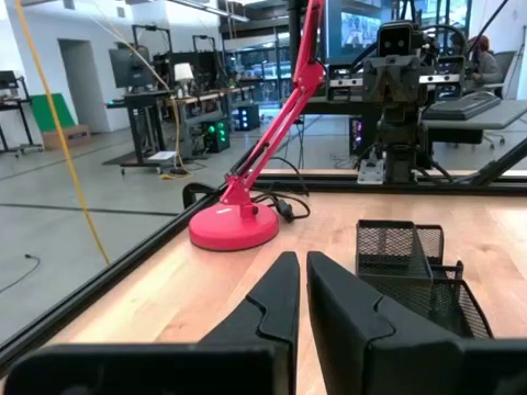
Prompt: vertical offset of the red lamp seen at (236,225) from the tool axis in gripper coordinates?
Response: 6.6 inches down

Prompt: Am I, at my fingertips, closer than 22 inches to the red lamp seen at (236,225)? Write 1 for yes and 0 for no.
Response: 1

